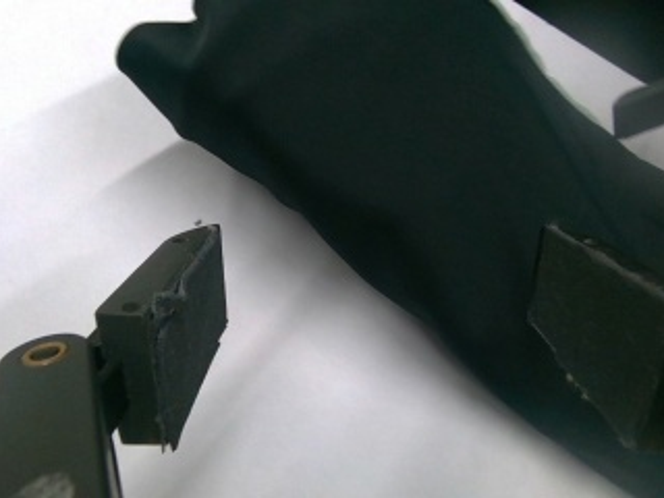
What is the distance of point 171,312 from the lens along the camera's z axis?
0.075 meters

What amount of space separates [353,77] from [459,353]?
0.109 meters

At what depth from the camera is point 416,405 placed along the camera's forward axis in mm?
162

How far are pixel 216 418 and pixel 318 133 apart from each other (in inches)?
3.92

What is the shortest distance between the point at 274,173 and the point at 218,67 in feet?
0.126

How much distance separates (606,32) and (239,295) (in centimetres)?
34.8

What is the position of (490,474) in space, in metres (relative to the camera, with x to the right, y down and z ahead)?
(0.055, 0.079, 0.156)

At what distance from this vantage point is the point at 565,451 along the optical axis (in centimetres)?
16.8

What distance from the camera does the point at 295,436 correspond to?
0.478ft

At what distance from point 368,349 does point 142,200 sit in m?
0.104

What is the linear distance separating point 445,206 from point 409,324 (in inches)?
1.90

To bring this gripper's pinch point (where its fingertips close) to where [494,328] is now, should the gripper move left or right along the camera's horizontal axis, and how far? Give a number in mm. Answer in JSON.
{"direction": "right", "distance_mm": 51}

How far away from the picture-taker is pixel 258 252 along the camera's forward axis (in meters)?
0.176

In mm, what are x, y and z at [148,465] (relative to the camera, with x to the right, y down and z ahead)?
(-53, 63, 129)

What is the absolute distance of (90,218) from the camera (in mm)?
164

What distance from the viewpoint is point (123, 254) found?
161 millimetres

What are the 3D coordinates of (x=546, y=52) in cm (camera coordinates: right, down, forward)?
(14.4, -13.2, 30.0)

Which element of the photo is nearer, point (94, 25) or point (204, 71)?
point (204, 71)

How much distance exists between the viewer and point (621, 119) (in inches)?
9.07

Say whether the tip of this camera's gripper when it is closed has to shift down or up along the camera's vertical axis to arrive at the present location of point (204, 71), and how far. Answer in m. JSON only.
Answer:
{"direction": "up", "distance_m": 0.063}

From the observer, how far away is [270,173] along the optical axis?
159mm

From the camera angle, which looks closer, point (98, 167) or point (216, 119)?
point (216, 119)

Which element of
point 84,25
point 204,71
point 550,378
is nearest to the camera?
point 204,71

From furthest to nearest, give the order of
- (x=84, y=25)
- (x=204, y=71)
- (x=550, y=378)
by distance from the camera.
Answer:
(x=84, y=25) → (x=550, y=378) → (x=204, y=71)

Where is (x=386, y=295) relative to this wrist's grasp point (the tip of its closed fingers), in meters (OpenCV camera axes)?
(0.011, 0.012, 0.062)

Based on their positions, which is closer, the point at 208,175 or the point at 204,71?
the point at 204,71

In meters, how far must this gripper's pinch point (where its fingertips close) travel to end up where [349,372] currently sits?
0.062
